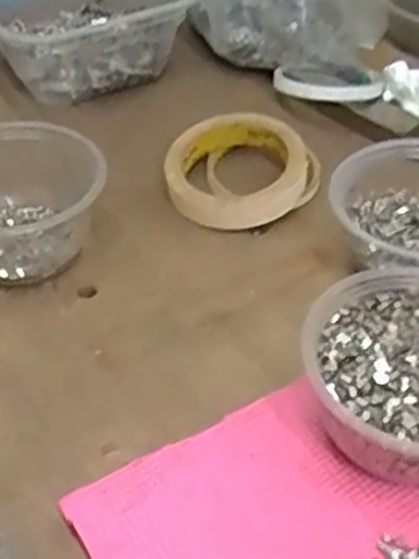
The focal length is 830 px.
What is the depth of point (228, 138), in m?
0.577
